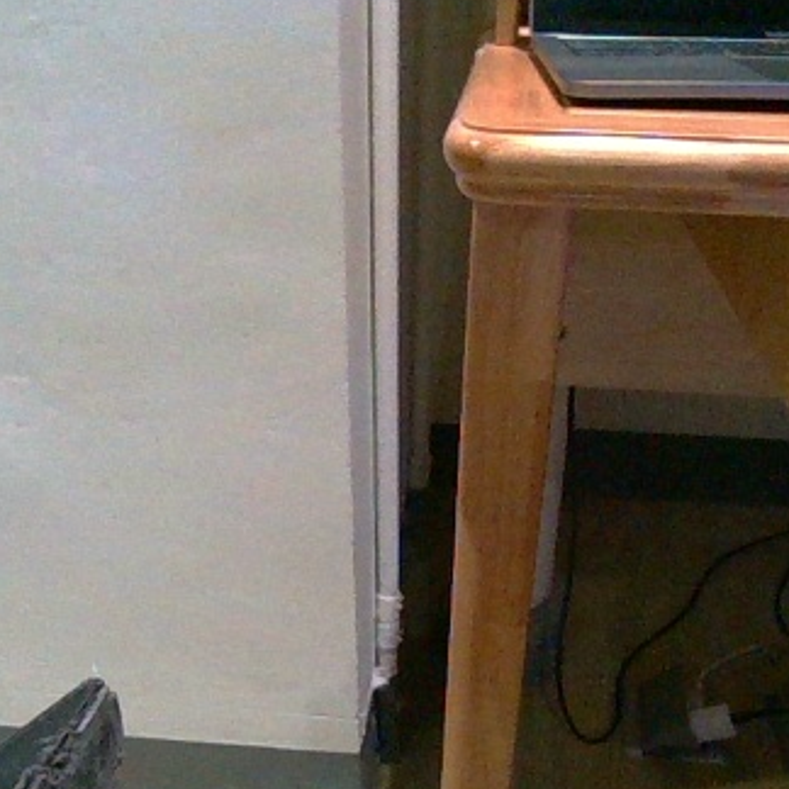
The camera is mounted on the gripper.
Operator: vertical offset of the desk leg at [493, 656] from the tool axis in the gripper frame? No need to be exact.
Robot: down: 231 mm
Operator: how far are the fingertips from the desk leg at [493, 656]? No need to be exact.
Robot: 386 mm
